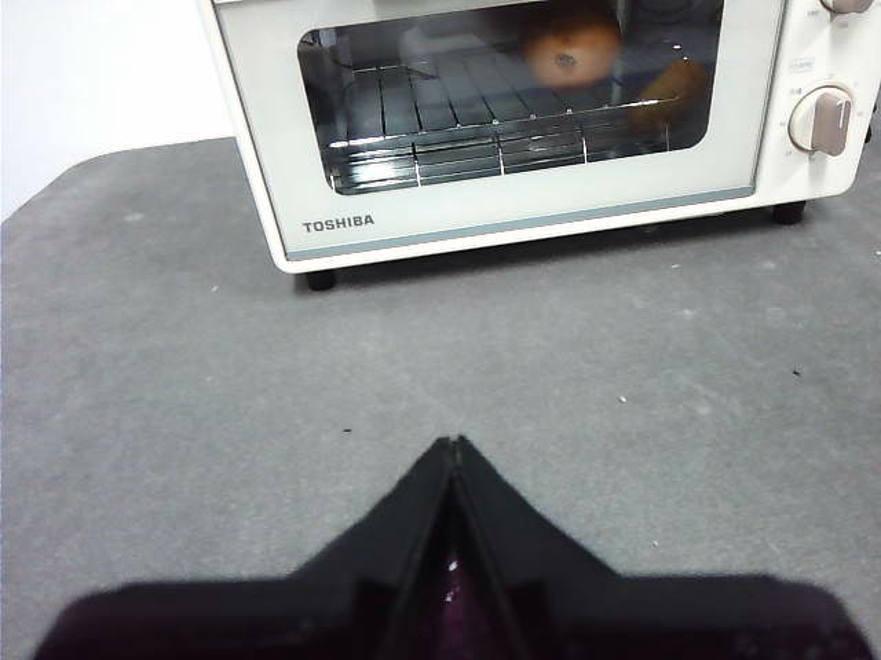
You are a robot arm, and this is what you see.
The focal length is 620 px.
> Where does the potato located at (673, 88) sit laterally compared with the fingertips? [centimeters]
Right 12.4 centimeters.
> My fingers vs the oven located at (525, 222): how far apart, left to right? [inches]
Right 1.8 inches.
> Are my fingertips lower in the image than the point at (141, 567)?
No.
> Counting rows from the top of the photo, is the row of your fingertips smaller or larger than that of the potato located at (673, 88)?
Larger.
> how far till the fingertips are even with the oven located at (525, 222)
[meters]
Around 0.283 meters.
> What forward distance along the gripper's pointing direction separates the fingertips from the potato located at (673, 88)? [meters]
Around 0.272 meters.
